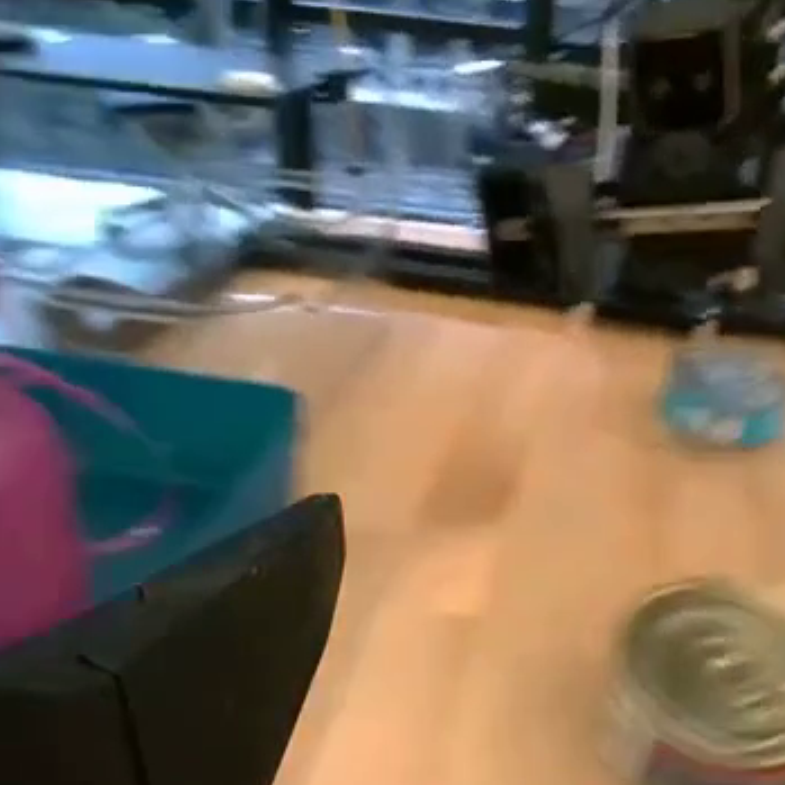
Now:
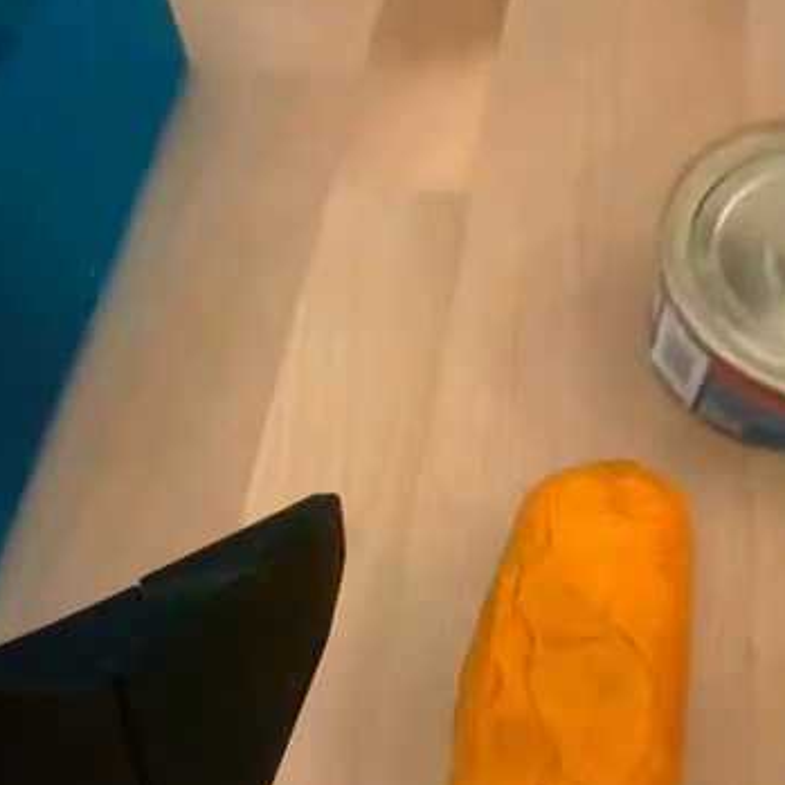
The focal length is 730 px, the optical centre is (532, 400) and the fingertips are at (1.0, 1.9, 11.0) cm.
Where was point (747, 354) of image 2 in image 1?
[676, 731]
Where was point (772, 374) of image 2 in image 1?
[693, 744]
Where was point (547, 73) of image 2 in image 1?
[534, 545]
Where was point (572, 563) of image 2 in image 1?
out of view
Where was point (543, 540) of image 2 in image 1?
out of view
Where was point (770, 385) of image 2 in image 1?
[693, 753]
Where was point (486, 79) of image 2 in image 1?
[491, 546]
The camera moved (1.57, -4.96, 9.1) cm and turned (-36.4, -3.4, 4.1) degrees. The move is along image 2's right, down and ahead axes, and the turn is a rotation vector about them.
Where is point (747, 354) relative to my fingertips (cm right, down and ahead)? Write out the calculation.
Match in image 1: (676, 731)
Lens distortion: small
Corrected for the turn = (676, 731) rotated by (36.4, 3.4, -4.1) degrees = (718, 234)
Shift in y = 234 - 354 = -120 px
Pixels from centre = 234 - 400 = -166 px
Depth = (focal length · move down - pixels from centre · move ahead) / shift = (730 · (-4.96) - (-166) · 9.1) / (-120) = (-3620.8 - (-1510.6)) / (-120) = -2110.2 / (-120) = 17.6 cm
Right of the camera = (x - centre x) · depth / focal length = (747 - 532) · 17.6 / 730 = 5.2 cm
Down from the camera = (y - centre y) · depth / focal length = (354 - 400) · 17.6 / 730 = -1.1 cm
Offset = (right, down, depth) - fingertips = (5.2, -1.1, 17.6) - (1.0, 1.9, 11.0) = (4.2, -3.0, 6.6) cm
Would closing now pinch that exact spot? no
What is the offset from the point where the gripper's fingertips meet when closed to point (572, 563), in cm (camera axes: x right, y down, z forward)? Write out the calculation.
Match in image 1: out of view, so can't triangulate
Depth ≈ 15.1 cm
Right of the camera = (x - centre x) · depth / focal length = (572 - 532) · 15.1 / 730 = 0.8 cm
Down from the camera = (y - centre y) · depth / focal length = (563 - 400) · 15.1 / 730 = 3.4 cm
Offset = (right, down, depth) - fingertips = (0.8, 3.4, 15.1) - (1.0, 1.9, 11.0) = (-0.2, 1.5, 4.1) cm
Would closing now pinch that exact spot? no
